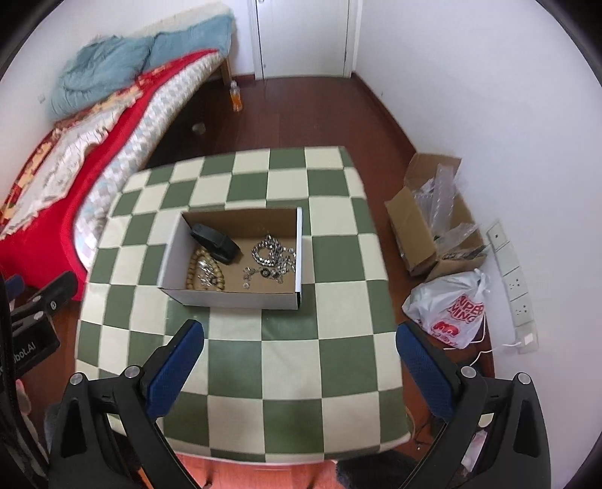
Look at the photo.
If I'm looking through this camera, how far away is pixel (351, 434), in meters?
0.229 meters, roughly.
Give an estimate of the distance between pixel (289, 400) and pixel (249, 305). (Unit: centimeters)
The distance is about 13.7 centimeters.
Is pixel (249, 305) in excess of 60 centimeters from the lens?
No
